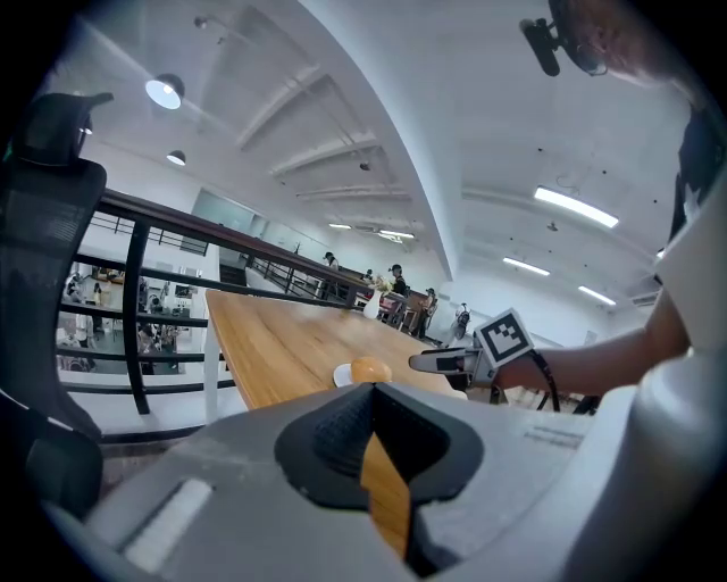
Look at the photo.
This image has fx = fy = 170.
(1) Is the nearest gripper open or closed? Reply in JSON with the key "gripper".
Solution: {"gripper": "closed"}
(2) Which of the two, the surface at (441, 377) or the bun at (369, 370), is further from the camera?
Solution: surface at (441, 377)
(3) How far into the scene is the surface at (409, 202), counting from the camera (centimetres)?
Solution: 391
(4) Estimate the camera's range to the surface at (404, 194). (Unit: centimetres)
Solution: 368
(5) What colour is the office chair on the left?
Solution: Black
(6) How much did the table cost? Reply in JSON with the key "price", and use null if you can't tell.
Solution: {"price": null}
(7) Under 1100 centimeters from the camera, the surface at (316, 207)? Return a boolean.
Solution: true
